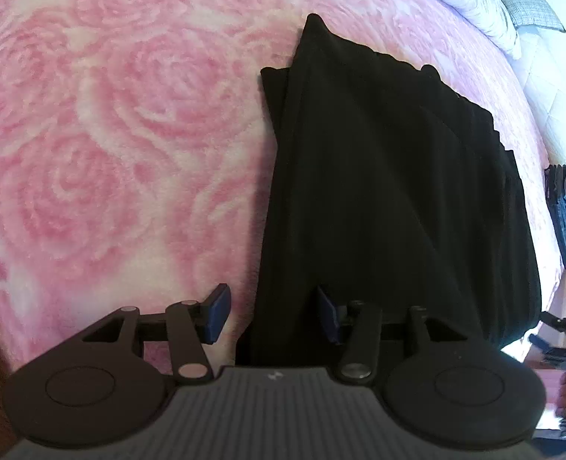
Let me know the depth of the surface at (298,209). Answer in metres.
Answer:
0.153 m
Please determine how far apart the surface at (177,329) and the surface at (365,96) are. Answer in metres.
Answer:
0.212 m
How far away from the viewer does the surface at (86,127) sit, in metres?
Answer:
0.111 m
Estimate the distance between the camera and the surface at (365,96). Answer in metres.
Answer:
0.203 m
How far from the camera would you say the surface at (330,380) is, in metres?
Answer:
0.060 m
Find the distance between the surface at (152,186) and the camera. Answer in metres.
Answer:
0.128 m
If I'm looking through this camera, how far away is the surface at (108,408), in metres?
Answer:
0.042 m
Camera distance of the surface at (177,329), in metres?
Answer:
0.081 m
